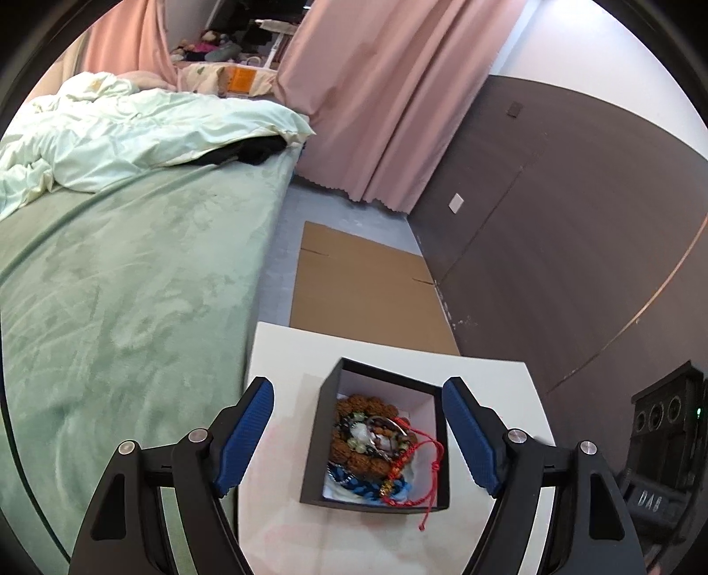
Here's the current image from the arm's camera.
[INFO] nearer of the table at 390,354 and the black box at 325,442: the black box
[INFO] the bed at 133,274 camera depth: 9.5 in
[INFO] pixel 385,344 to the beads at 354,412 depth separation: 28.2 in
[INFO] camera range to pixel 258,195: 18.4 in
[INFO] range to pixel 211,458: 2.5 in
